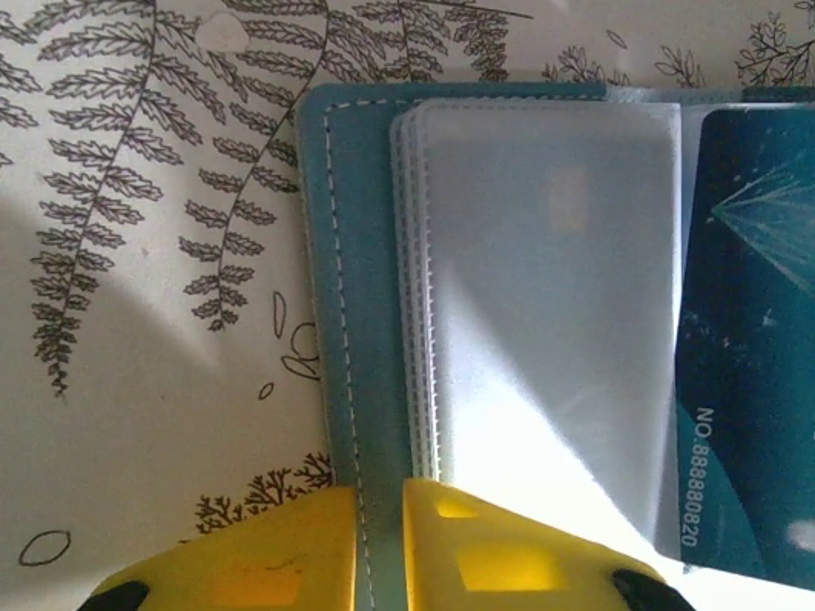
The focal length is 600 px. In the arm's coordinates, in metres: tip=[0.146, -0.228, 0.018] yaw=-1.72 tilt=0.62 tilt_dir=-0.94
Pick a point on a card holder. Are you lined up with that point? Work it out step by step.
Card holder: at (548, 432)
Going straight down, the gripper lands at: (373, 506)
Offset right in the picture ~ 0.031 m
Offset up in the picture ~ 0.010 m
Picture right, in the arm's axes = (cos(yaw), sin(yaw)) = (cos(-1.72), sin(-1.72)) = (-0.149, -0.989)
Picture up, in the arm's axes = (-sin(yaw), cos(yaw)) = (0.989, -0.149)
Move = offset right * picture right + offset up * picture up = 0.031 * (-0.149, -0.989) + 0.010 * (0.989, -0.149) = (0.005, -0.032) m
Goal = tip + move = (0.146, -0.228) + (0.005, -0.032) = (0.151, -0.260) m
Distance to move = sqrt(0.005**2 + (-0.032)**2) = 0.032 m
Lined up (within 0.02 m)? 0.032 >= 0.02, so no
